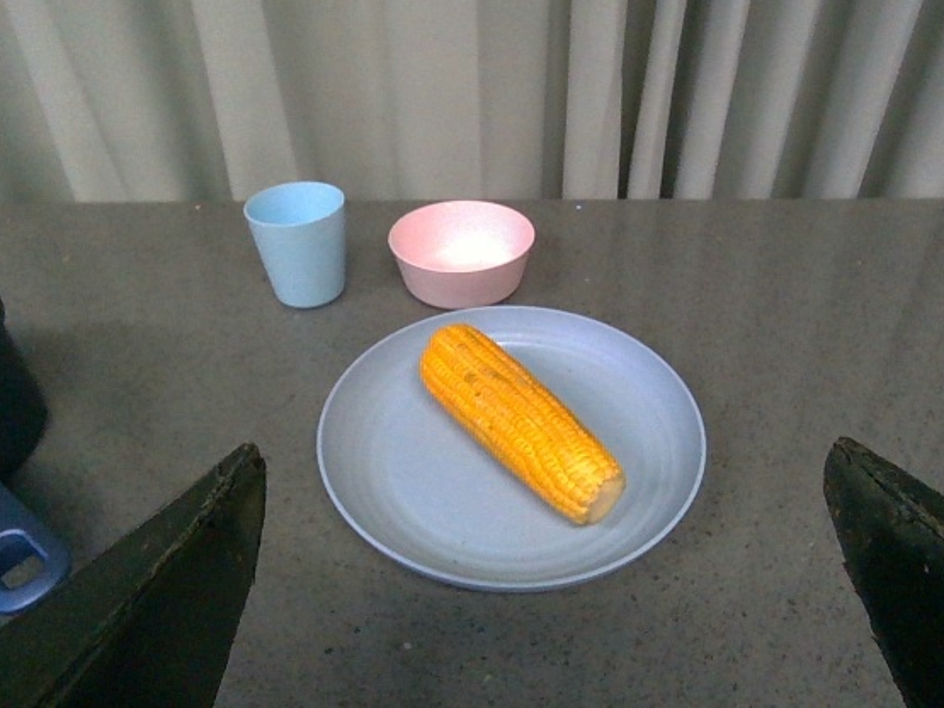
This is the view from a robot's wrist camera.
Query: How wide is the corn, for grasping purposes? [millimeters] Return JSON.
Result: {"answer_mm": 46}
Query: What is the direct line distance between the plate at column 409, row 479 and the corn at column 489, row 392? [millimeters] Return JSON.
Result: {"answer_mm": 68}
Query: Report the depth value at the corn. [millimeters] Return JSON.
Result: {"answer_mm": 386}
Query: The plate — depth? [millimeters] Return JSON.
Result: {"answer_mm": 388}
